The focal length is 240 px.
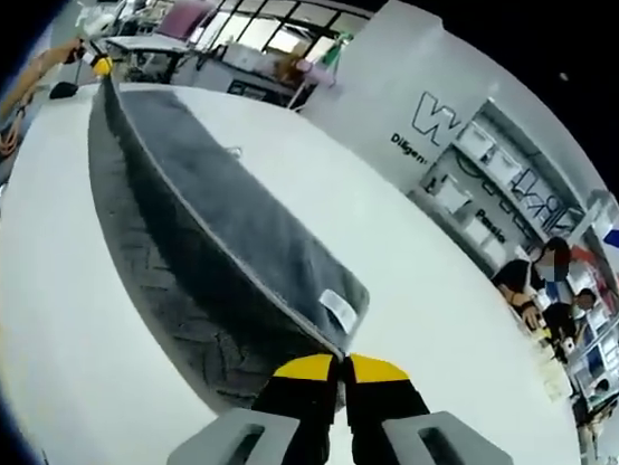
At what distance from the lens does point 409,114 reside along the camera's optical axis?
2.220 meters

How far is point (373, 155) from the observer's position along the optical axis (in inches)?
100.54

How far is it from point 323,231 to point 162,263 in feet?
0.813

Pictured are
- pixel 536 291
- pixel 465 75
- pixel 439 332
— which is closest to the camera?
pixel 439 332

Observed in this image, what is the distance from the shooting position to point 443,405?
20.0 cm

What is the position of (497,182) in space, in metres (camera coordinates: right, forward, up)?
(1.512, 1.448, 0.440)

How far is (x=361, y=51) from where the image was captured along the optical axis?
83.87 inches

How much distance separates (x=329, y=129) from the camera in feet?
8.666

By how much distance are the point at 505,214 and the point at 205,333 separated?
2.812m

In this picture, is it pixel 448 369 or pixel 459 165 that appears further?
pixel 459 165

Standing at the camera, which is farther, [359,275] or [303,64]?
[303,64]

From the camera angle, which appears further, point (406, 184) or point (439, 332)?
point (406, 184)

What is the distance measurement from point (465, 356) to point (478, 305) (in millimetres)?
290

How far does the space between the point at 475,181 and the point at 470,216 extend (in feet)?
1.600

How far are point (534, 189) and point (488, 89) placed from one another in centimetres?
121.7

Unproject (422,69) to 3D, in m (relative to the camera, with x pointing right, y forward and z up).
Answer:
(1.187, 1.953, 1.856)

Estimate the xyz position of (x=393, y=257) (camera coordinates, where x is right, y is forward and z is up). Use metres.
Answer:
(0.162, 0.432, -0.048)

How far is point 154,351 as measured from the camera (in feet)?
0.393

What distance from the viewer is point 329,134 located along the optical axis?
8.776 feet

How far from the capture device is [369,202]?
59.2cm

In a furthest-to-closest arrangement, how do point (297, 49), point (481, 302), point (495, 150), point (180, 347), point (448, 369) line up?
1. point (297, 49)
2. point (495, 150)
3. point (481, 302)
4. point (448, 369)
5. point (180, 347)

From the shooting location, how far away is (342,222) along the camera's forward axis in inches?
16.70

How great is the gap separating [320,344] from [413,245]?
50.1 centimetres
